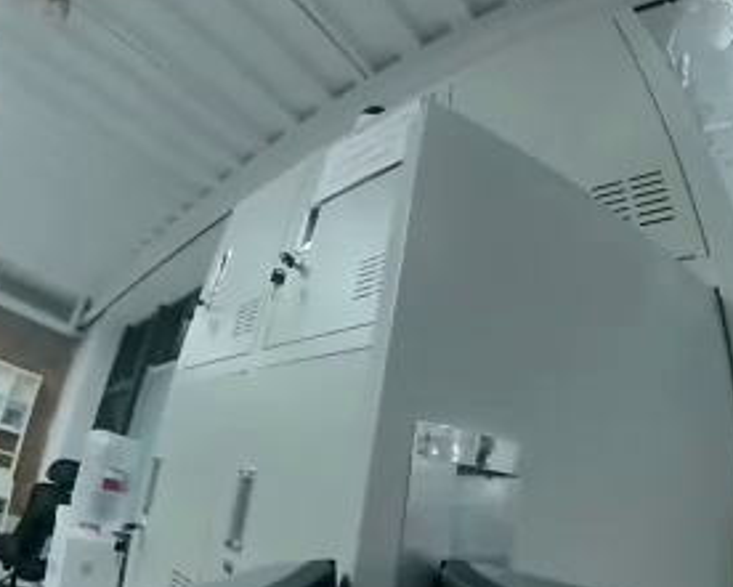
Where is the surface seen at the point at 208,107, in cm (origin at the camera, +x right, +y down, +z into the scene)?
(-79.7, -96.2, 196.4)

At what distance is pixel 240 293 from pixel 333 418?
393mm

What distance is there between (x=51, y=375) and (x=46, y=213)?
6.782ft

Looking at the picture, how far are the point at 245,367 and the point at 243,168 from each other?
195.9 cm

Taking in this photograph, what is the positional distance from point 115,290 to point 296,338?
370.2 centimetres

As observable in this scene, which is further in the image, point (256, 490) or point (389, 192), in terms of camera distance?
point (389, 192)

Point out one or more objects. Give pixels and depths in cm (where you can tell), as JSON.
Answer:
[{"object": "bright metal latch plate", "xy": [452, 460], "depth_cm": 11.4}, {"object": "open locker door", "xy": [572, 354]}]

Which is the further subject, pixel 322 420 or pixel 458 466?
pixel 322 420

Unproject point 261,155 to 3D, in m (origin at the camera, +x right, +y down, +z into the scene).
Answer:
(-0.570, -0.763, 2.185)

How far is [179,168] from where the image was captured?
7.737ft

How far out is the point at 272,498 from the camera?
0.43 meters

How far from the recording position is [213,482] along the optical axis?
51.8 cm

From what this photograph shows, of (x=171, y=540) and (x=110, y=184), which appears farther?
(x=110, y=184)

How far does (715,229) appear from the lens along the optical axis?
0.854ft

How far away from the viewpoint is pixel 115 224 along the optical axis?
2.90 metres

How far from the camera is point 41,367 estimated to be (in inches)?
147.97

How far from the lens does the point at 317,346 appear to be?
19.98 inches

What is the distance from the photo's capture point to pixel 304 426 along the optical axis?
1.481 ft
